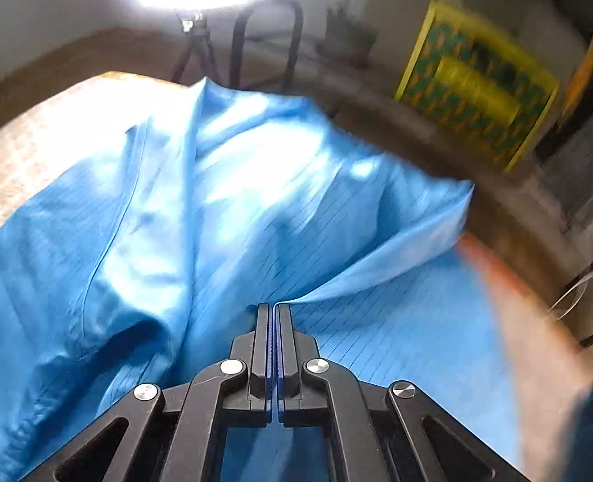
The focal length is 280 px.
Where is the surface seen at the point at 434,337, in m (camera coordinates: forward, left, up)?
(0.164, -0.096, -0.066)

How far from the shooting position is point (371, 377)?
14.7cm

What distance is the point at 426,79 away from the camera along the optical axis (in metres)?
0.504

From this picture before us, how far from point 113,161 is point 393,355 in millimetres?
271

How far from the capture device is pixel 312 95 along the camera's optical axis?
952 mm

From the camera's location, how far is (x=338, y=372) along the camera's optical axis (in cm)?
7.9

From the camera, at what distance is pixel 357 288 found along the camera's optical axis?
0.556 feet

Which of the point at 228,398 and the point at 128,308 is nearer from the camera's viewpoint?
the point at 228,398

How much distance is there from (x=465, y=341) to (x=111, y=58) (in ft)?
5.918

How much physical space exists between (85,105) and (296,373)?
41.8 centimetres

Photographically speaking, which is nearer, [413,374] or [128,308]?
[128,308]

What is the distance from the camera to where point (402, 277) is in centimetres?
18.8

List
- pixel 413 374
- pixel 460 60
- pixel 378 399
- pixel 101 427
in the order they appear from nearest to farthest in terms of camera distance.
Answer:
pixel 101 427 → pixel 378 399 → pixel 413 374 → pixel 460 60

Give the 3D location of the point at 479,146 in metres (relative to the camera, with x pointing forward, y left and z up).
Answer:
(0.522, -0.440, 0.219)

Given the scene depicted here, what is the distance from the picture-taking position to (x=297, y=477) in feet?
0.340

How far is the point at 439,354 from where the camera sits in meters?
0.158

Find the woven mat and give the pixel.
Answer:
(8, 166)

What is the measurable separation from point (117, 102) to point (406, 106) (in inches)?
23.96
